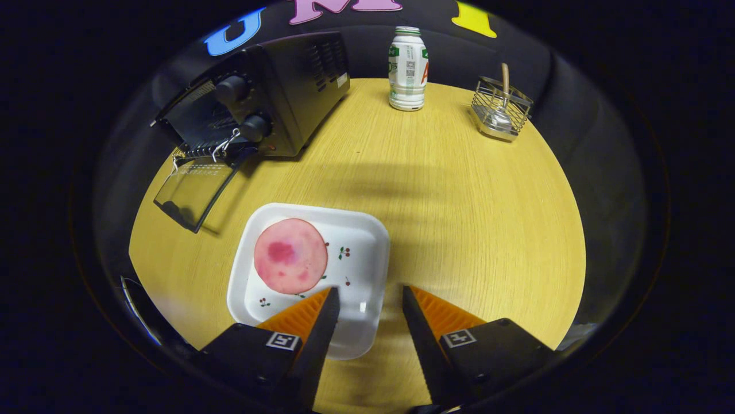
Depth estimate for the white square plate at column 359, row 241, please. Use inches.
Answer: 7.2in.
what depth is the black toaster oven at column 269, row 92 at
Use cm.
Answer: 12.4cm.
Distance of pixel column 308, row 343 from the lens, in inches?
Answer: 2.8in.
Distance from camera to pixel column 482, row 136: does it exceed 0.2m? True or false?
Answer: True.
